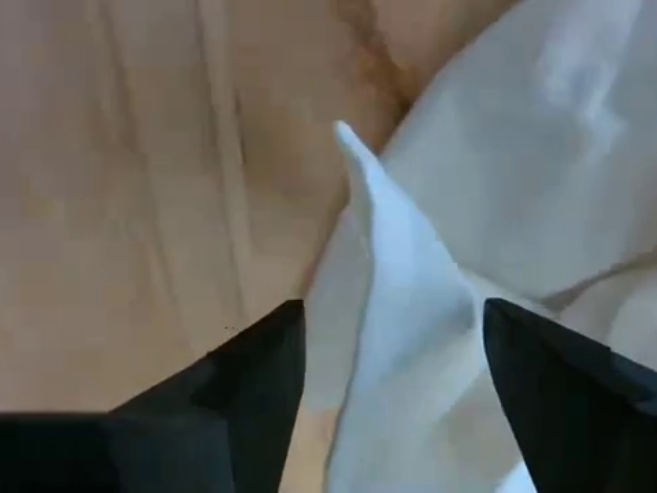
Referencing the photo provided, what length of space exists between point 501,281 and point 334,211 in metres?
0.06

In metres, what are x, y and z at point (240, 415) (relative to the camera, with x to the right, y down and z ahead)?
(-0.012, 0.023, 0.063)

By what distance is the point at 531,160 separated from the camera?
125mm

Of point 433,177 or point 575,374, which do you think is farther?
point 433,177

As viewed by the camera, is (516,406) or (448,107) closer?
(516,406)

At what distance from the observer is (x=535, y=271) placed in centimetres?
14.6

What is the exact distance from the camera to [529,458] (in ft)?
0.27

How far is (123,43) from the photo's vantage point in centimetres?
10.3

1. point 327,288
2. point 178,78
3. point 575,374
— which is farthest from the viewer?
point 327,288

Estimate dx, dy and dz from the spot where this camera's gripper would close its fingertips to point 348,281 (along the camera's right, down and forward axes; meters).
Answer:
(-0.014, -0.007, 0.033)

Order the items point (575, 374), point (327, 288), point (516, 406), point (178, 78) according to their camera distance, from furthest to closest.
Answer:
point (327, 288)
point (178, 78)
point (516, 406)
point (575, 374)

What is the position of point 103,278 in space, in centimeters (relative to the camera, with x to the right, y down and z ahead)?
(-6.5, 0.9, 13.5)

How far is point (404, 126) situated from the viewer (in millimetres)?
116

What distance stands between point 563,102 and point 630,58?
0.066 ft

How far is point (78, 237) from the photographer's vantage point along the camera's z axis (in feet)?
0.42

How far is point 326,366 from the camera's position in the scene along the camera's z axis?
0.16 metres

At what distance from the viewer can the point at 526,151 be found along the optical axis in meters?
0.12

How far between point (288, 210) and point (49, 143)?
2.35 inches

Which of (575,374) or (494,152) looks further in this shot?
(494,152)

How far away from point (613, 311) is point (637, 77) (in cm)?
7.2

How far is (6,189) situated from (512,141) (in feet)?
0.44

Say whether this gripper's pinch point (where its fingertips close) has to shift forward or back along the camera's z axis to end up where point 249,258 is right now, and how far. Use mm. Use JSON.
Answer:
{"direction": "forward", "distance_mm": 27}

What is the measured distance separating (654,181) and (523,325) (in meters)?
0.08

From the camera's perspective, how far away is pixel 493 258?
0.14 meters

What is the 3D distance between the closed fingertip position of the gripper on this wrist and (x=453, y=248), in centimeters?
4.0

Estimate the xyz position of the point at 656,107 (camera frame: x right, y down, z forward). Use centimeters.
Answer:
(9.3, -4.0, 11.8)

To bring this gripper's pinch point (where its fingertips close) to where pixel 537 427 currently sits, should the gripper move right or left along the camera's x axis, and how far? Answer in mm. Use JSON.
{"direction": "right", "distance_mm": 18}
